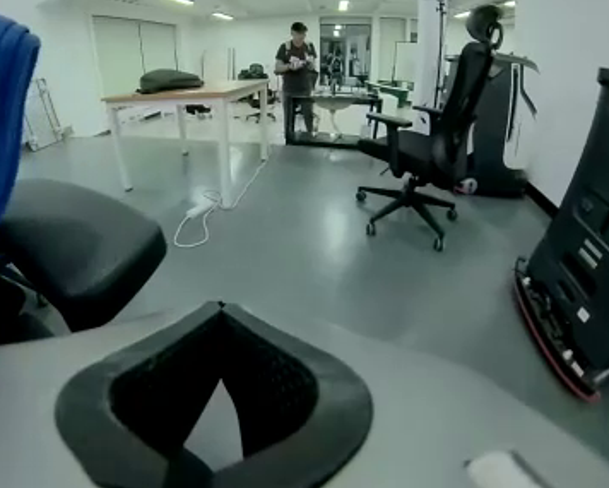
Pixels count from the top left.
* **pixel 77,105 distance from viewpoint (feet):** 9.7
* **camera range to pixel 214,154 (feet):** 8.0
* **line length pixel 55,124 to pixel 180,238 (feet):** 13.3
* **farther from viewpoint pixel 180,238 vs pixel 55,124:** pixel 55,124
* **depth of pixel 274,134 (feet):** 10.5
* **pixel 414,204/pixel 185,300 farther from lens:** pixel 414,204
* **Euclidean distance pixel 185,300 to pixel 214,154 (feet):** 6.2
